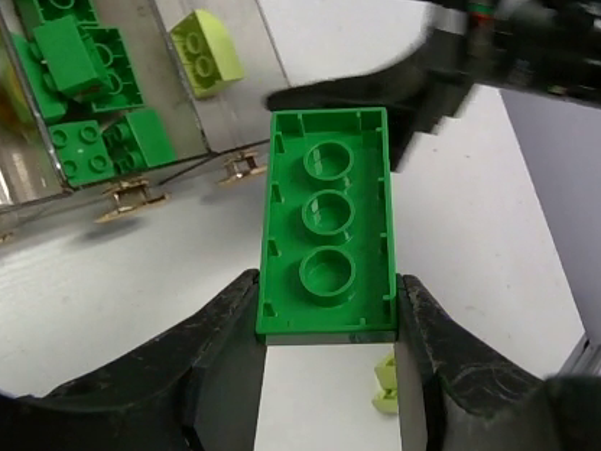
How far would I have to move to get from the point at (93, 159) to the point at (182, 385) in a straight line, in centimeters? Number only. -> 24.9
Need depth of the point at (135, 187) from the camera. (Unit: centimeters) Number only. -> 30.0
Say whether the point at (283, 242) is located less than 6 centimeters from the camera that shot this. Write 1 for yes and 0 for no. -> 0
